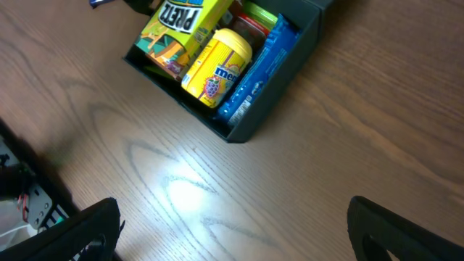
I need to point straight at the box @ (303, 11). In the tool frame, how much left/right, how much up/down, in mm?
right 87 mm, up 83 mm
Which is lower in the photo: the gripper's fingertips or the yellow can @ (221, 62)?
the gripper's fingertips
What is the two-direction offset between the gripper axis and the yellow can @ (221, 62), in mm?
left 12 mm, up 26 mm
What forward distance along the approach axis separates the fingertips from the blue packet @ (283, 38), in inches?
9.8 in
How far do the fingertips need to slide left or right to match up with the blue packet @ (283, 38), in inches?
right 2.6 in
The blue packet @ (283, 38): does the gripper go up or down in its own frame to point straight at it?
up
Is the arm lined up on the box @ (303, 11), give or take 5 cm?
no
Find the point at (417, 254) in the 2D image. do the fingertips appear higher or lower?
higher
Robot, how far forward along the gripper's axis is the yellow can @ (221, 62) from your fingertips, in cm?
21.9 cm
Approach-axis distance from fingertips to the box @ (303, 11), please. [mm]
243 mm
